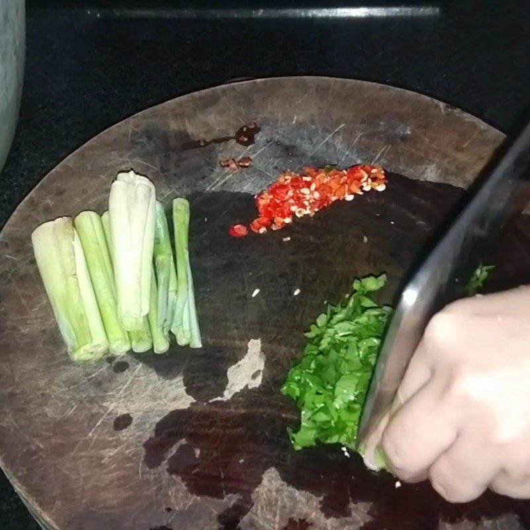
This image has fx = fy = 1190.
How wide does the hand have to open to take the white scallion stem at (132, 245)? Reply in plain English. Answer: The estimated width of the white scallion stem at (132, 245) is 2.3 cm.
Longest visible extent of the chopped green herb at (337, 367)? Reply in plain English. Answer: The real-world length of the chopped green herb at (337, 367) comes to approximately 9.5 cm.
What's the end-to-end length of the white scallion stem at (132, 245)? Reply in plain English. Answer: Taking its longest dimension, the white scallion stem at (132, 245) measures about 9.0 cm.
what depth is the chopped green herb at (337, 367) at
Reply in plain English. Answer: The distance from the camera to the chopped green herb at (337, 367) is 63.3 cm.
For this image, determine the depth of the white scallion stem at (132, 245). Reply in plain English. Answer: The white scallion stem at (132, 245) appears at a camera distance of 67.5 cm.
